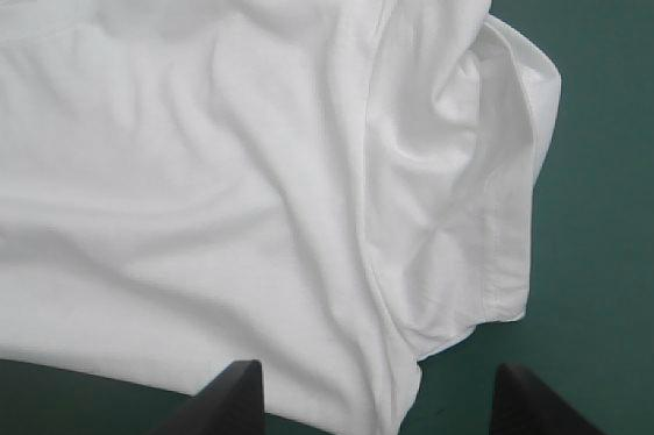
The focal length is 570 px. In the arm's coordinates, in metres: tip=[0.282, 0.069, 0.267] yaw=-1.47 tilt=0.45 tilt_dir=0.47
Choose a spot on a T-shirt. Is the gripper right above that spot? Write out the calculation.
T-shirt: at (285, 183)
Spot straight below the gripper: (429, 333)
Gap right in the picture ≈ -0.079 m
Gap up in the picture ≈ 0.078 m
Picture right, in the arm's axes = (cos(yaw), sin(yaw)) = (cos(-1.47), sin(-1.47)) = (0.101, -0.995)
Picture up, in the arm's axes = (-sin(yaw), cos(yaw)) = (0.995, 0.101)
Move = gap right × picture right + gap up × picture up = -0.079 × (0.101, -0.995) + 0.078 × (0.995, 0.101) = (0.070, 0.086) m
New position = tip + move = (0.282, 0.069) + (0.070, 0.086) = (0.352, 0.155) m
Distance to move = √(0.070² + 0.086²) = 0.111 m
Lined up (within 0.02 m)? 0.111 ≥ 0.02, so no
